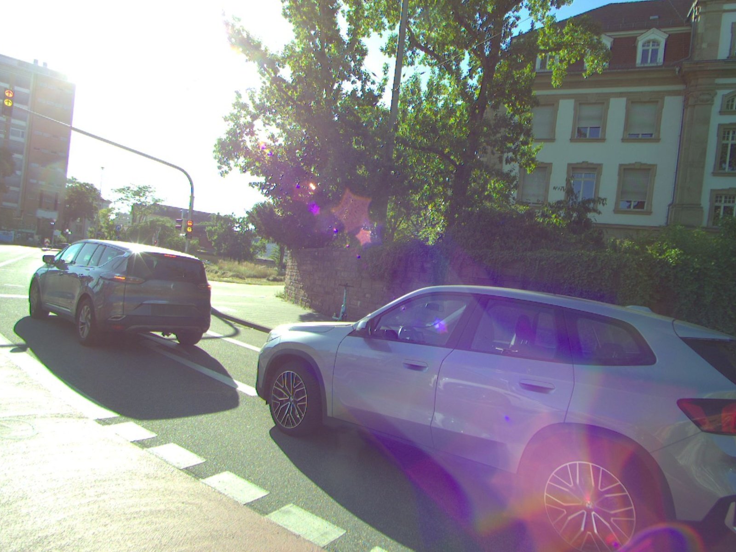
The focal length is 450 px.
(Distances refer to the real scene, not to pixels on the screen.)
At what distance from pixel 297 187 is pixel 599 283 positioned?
12983 mm

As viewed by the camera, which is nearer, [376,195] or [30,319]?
[30,319]

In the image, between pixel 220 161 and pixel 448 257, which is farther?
pixel 220 161

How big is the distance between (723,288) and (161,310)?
9640 mm

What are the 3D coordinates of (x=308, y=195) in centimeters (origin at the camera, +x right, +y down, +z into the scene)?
(-250, -327, 1945)

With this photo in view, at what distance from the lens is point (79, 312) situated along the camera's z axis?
7409 millimetres

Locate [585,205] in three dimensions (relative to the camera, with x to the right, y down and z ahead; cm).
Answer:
(588, -182, 1216)

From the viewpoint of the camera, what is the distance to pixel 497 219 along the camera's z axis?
37.7ft

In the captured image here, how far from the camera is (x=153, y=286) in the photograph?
713 centimetres

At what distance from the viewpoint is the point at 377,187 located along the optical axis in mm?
14211

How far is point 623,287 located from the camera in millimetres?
8917

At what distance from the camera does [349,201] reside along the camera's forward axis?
54.8 feet

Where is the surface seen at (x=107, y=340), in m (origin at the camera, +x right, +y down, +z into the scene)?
(-4.49, 1.08, 7.96)

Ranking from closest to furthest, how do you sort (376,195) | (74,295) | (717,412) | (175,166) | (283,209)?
(717,412)
(74,295)
(376,195)
(283,209)
(175,166)

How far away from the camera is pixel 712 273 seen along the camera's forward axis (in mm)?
8002

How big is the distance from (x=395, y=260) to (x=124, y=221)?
4920 cm

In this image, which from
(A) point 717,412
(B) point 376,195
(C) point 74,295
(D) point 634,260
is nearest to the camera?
(A) point 717,412

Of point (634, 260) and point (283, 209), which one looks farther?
point (283, 209)

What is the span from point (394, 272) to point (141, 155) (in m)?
12.0

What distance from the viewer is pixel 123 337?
27.9ft

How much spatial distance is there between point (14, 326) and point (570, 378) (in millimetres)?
9181

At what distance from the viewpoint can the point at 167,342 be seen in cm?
859

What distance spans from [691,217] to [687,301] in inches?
869
